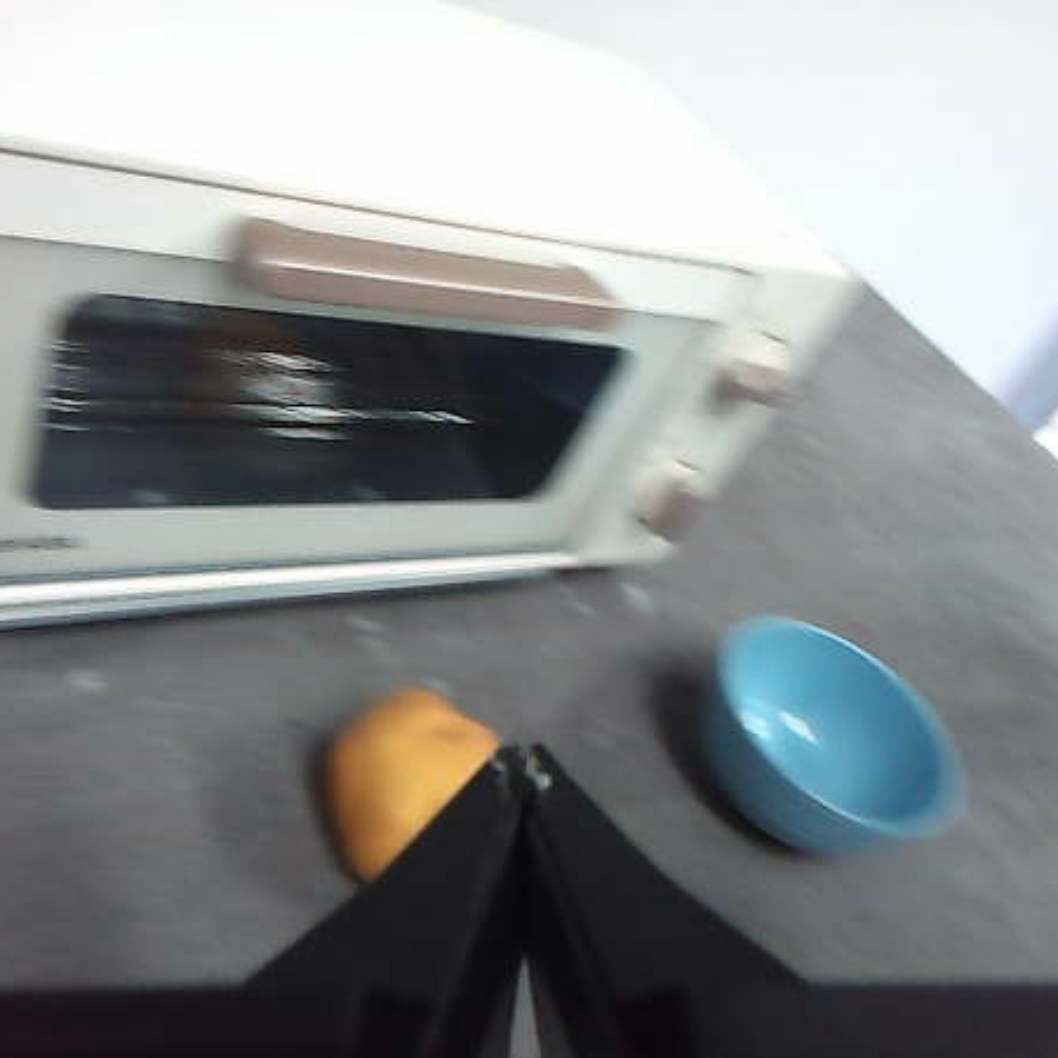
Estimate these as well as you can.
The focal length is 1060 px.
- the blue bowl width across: 11.4 centimetres.
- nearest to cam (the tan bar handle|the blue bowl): The tan bar handle.
